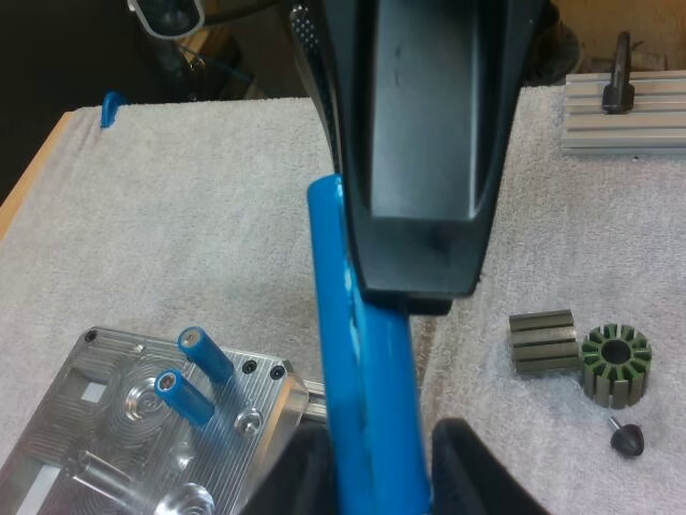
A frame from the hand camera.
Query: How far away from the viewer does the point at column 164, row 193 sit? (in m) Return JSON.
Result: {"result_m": 0.662}
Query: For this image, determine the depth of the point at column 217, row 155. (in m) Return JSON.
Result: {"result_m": 0.676}
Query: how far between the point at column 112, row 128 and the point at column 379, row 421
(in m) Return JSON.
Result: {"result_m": 0.736}
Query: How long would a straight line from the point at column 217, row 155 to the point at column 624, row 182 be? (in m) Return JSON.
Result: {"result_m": 0.392}
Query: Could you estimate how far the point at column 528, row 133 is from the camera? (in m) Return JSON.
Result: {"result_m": 0.575}
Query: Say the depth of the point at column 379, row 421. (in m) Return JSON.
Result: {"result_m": 0.102}
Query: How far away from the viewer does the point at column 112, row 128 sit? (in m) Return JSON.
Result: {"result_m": 0.755}
